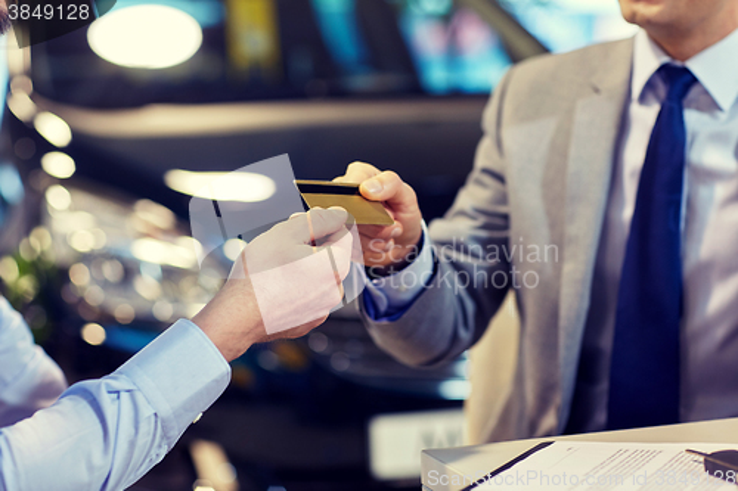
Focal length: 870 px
What's the actual width across the shirt cuff near <179, 376> (m)? Number only.

0.099

Please tell me whether the suit jacket lapel near <588, 202> or the gold credit card near <344, 201> is farther from the camera.

suit jacket lapel

I'd like the real length of the gold credit card near <344, 201>, please. (in m) Number only.

0.086

Work out how far the light blue shirt sleeve near <400, 285> is from the camera's viewpoint. (in m) Number only.

0.904

Whats the length of the suit jacket lapel near <588, 202>
(in m) Number only.

0.429

Camera-to-grey suit jacket near <527, 232> range (m)? Number only.

0.997

How far would I have to move to get from the suit jacket lapel near <588, 202> to the grey suit jacket near <527, 232> in a straight line (m)? Number only.

0.081

